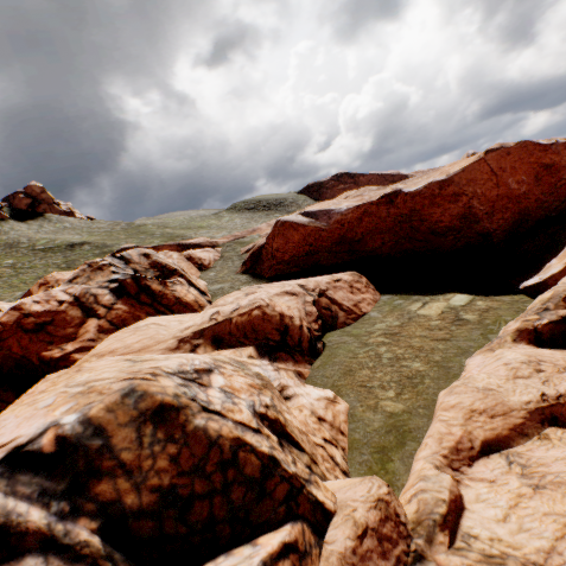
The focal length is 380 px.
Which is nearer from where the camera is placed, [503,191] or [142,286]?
[142,286]

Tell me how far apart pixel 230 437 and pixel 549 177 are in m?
40.3

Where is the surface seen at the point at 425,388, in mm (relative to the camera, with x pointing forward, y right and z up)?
(17099, 6703, -4978)

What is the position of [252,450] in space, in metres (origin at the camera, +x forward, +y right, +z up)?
(8.58, -0.69, -3.88)

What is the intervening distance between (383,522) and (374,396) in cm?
860

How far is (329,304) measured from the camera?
25.8m

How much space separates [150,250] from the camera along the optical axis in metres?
33.7

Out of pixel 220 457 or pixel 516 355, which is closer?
pixel 220 457

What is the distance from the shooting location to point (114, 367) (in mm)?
10884

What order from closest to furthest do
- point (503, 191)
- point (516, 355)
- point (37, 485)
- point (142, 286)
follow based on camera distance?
point (37, 485)
point (516, 355)
point (142, 286)
point (503, 191)

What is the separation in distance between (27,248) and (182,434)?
207 feet

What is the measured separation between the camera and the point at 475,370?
1660 cm

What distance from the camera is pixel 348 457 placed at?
1371cm

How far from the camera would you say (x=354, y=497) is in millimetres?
9055

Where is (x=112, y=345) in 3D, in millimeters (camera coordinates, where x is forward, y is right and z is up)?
(21700, -9476, -3590)

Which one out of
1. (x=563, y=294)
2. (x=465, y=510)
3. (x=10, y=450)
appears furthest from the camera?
(x=563, y=294)

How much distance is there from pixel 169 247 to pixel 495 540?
46266mm

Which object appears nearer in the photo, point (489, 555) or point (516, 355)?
point (489, 555)

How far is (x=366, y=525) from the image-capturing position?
27.3ft

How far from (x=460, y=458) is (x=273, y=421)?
19.4 feet

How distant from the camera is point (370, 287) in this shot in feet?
97.0

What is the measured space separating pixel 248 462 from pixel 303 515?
1.63 m

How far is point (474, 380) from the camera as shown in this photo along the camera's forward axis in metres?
13.4
